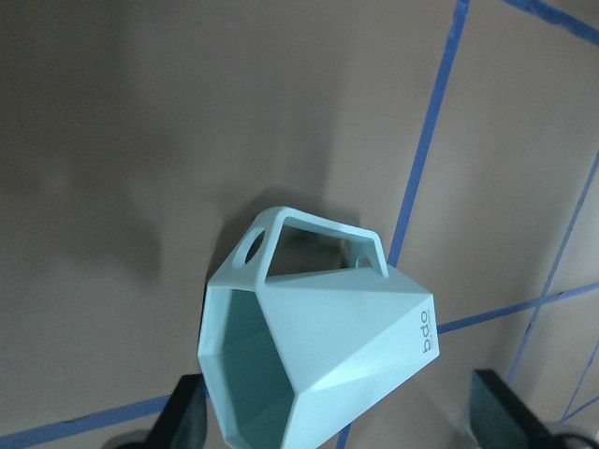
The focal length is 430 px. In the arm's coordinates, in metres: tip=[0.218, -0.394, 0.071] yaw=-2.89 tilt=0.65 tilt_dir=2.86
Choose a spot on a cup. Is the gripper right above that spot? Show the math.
Cup: pixel (318, 355)
Spot straight below the gripper: (323, 369)
Gap right in the image ≈ 0.001 m
Gap up in the image ≈ 0.002 m
Image right, in the arm's axes = (cos(yaw), sin(yaw)) = (cos(-2.89), sin(-2.89)) = (-0.969, -0.249)
Image up, in the arm's axes = (-sin(yaw), cos(yaw)) = (0.249, -0.969)
Move = gap right × image right + gap up × image up = 0.001 × (-0.969, -0.249) + 0.002 × (0.249, -0.969) = (0.000, -0.002) m
New position = tip + move = (0.218, -0.394) + (0.000, -0.002) = (0.218, -0.396) m
Distance to move = √(0.000² + (-0.002)²) = 0.002 m
Lined up (within 0.02 m)? 0.002 < 0.02, so yes
